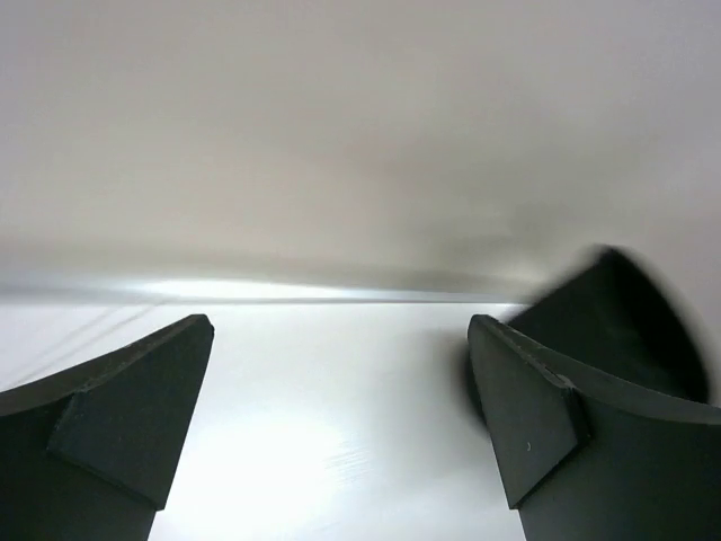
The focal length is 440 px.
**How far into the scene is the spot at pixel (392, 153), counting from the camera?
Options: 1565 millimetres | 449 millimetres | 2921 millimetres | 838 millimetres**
449 millimetres

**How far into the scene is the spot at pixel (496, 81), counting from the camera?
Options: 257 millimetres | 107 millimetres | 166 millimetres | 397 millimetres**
397 millimetres

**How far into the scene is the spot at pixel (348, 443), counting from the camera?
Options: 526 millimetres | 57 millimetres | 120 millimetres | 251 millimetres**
526 millimetres

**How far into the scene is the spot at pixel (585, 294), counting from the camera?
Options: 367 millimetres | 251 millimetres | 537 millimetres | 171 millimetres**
537 millimetres

